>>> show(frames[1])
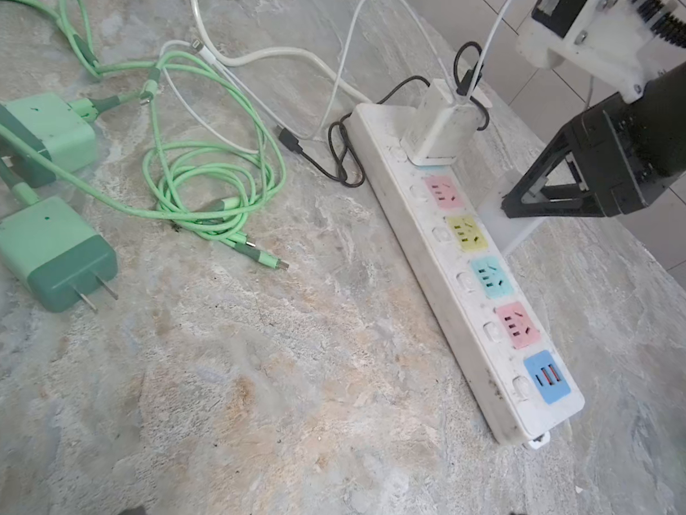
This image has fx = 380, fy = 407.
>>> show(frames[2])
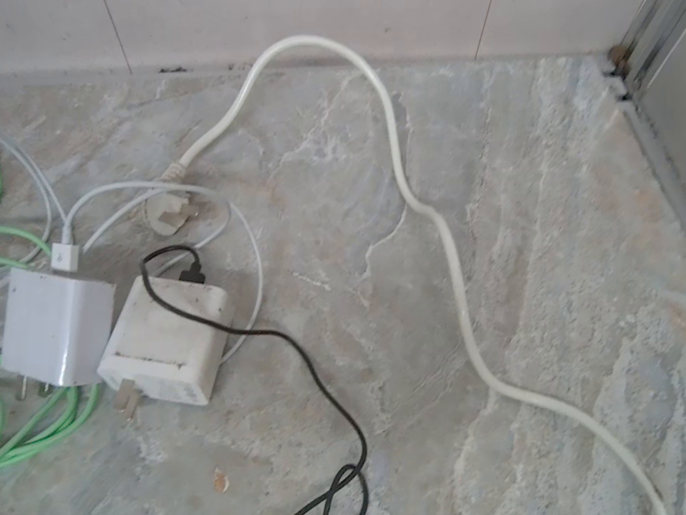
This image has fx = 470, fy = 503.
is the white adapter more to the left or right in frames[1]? Right.
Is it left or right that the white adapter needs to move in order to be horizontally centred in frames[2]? Right.
